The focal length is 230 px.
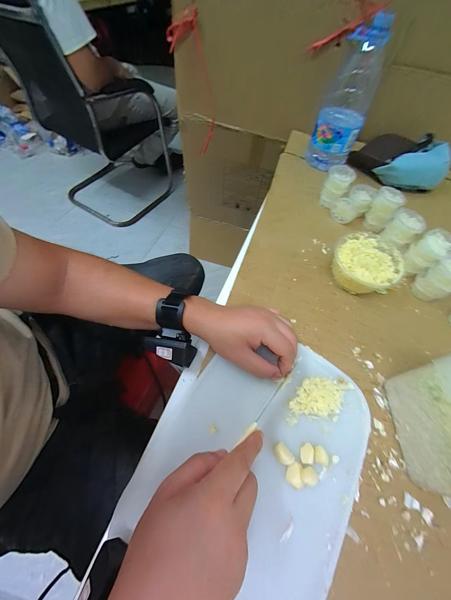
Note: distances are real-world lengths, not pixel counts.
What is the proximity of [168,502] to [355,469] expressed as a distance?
21.4cm

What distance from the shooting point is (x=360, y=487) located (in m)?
0.253

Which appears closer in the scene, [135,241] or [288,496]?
[288,496]

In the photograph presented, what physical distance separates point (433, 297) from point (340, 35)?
599mm

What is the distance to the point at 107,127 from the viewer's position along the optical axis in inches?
43.07

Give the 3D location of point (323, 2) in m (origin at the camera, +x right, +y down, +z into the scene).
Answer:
(0.215, -0.649, 0.495)

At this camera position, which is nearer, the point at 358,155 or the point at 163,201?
the point at 358,155

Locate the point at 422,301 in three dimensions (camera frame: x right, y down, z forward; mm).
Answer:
(341, 3, 393)

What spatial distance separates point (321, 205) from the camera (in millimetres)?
500

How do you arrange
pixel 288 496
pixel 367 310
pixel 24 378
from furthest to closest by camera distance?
pixel 367 310 → pixel 24 378 → pixel 288 496

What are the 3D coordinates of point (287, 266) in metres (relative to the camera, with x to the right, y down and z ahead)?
(0.110, -0.059, 0.405)

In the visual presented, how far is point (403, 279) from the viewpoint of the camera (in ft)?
1.355

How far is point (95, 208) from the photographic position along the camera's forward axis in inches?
54.57

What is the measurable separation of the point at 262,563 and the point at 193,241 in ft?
3.905

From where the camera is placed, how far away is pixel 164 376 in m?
0.556

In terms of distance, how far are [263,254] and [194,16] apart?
21.99 inches

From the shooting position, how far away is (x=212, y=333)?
0.930ft

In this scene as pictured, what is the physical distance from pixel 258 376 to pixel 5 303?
12.11 inches

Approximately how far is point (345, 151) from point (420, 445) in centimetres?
59.4

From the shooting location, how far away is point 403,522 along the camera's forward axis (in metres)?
0.243

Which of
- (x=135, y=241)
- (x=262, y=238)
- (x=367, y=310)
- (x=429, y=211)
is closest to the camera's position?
(x=367, y=310)

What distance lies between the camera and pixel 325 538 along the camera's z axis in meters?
0.228

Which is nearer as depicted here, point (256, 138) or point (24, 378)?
point (24, 378)
